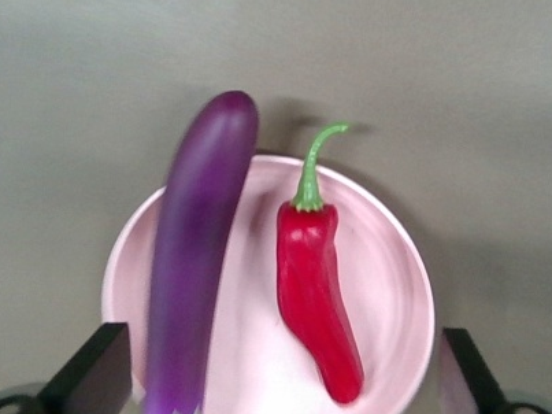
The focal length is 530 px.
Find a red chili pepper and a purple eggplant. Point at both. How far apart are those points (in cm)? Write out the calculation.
Red chili pepper: pixel (310, 299), depth ≈ 29.5 cm
Purple eggplant: pixel (215, 151), depth ≈ 25.2 cm
Gap across the image ≈ 9.3 cm
Depth gap = 29.5 - 25.2 = 4.3 cm
Total distance = √(gap across the image² + depth gap²) = √(9.3² + 4.3²) = 10.2 cm
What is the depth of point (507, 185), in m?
0.309
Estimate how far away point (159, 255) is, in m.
0.269
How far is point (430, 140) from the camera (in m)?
0.308
